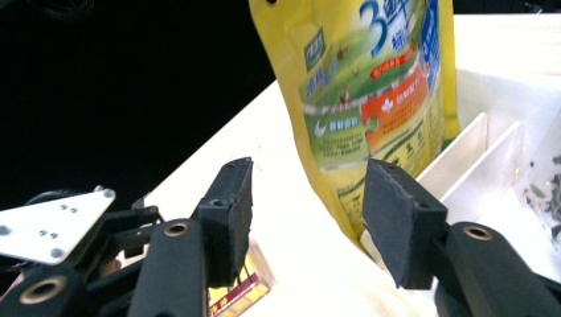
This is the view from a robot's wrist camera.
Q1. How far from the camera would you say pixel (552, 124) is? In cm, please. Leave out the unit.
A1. 17.2

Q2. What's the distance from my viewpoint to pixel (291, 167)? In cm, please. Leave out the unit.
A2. 35.4

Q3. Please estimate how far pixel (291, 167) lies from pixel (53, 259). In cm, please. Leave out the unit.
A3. 23.9

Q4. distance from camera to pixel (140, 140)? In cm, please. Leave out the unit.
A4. 90.6

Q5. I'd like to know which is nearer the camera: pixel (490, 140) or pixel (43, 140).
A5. pixel (490, 140)

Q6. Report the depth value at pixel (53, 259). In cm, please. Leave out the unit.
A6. 19.3

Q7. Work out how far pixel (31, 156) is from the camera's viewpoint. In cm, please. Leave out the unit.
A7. 78.9

